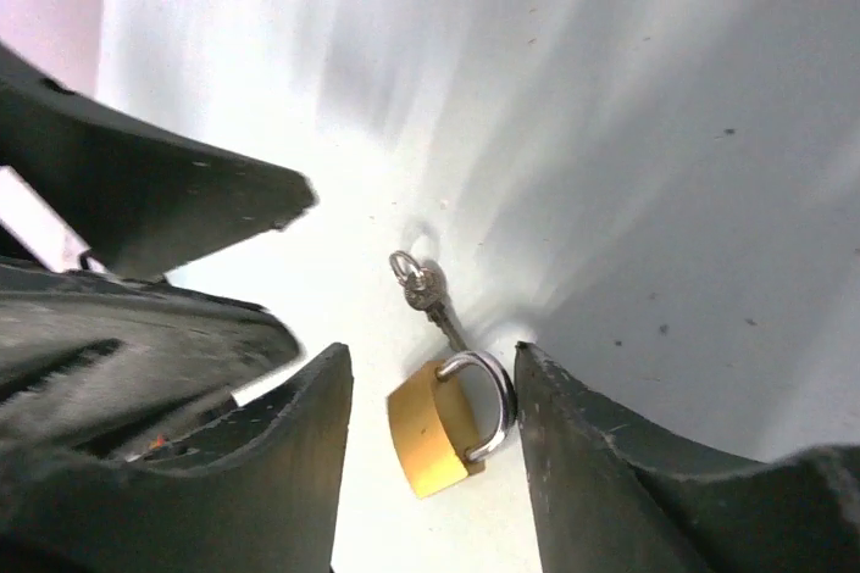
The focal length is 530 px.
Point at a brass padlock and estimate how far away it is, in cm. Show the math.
Position in the image: (443, 451)
Edge pixels: (428, 364), (478, 472)
Apparent size = sqrt((478 - 428)**2 + (472 - 364)**2) = 119 px
Real size ~ 3.6 cm
Depth = focal length * real size / apparent size = 530 * 3.6 / 119 = 16.0 cm
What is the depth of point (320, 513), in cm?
10.4
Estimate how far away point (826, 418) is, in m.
0.103
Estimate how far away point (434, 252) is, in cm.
17.6
